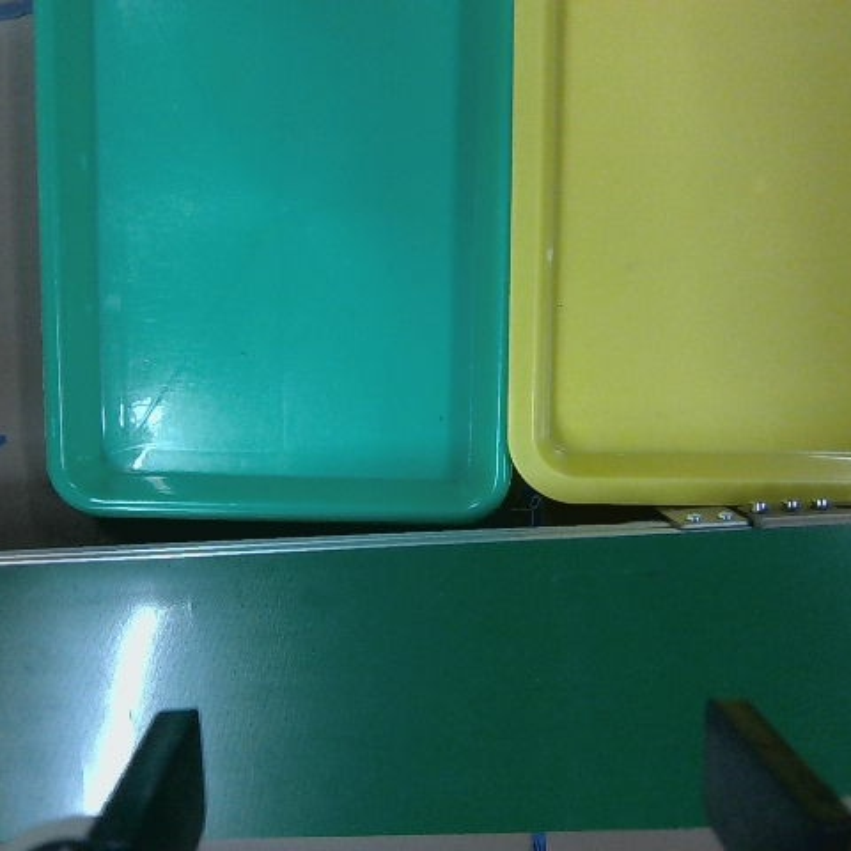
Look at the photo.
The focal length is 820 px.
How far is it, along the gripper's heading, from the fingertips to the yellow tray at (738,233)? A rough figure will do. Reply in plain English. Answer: I'd say 296 millimetres.
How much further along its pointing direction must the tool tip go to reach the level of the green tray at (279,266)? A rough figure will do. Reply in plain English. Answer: Close to 309 millimetres.
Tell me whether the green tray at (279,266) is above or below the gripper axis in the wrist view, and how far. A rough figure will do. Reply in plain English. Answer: It's 112 millimetres up.
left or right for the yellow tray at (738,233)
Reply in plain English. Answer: For the yellow tray at (738,233), it's right.
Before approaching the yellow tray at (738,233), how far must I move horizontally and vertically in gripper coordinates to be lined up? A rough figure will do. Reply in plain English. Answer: It's 174 millimetres to the right and 129 millimetres up.
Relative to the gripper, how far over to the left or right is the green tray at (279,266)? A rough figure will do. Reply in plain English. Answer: Looks like 72 millimetres to the left.
